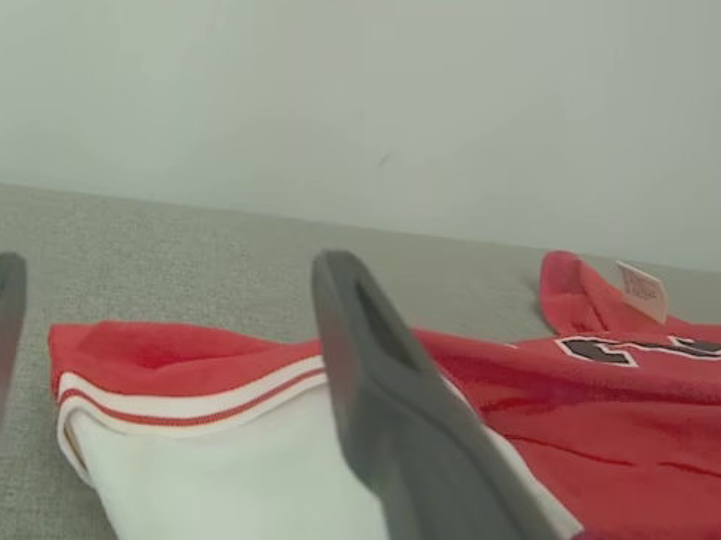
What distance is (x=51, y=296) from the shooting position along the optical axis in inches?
11.99

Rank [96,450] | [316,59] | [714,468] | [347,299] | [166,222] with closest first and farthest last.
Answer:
[347,299] → [96,450] → [714,468] → [166,222] → [316,59]

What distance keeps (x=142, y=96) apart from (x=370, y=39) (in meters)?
0.19

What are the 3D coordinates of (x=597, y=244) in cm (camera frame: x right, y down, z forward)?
(22.0, -2.5, 76.3)

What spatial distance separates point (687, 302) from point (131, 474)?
0.42 meters

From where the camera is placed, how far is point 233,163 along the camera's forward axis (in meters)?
0.61

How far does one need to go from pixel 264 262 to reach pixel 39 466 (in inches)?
7.73

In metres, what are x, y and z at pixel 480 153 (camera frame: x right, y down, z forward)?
(0.103, -0.105, 0.682)

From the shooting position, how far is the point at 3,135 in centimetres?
53.8

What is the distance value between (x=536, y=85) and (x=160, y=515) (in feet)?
1.82

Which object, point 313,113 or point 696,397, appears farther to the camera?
point 313,113

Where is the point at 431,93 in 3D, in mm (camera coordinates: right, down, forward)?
(58, -151, 642)

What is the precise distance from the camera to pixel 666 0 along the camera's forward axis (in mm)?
668

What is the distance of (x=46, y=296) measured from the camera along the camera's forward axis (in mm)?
304

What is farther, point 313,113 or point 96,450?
point 313,113

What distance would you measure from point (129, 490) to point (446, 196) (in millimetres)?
523

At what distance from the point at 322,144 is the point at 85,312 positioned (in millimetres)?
367

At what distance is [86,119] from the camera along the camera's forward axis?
55.4 cm

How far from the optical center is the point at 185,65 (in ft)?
1.84

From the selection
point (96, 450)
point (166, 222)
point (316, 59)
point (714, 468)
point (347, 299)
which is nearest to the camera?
point (347, 299)

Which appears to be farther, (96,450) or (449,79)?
(449,79)

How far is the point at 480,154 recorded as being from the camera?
2.239 ft

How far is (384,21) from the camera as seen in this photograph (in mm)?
599
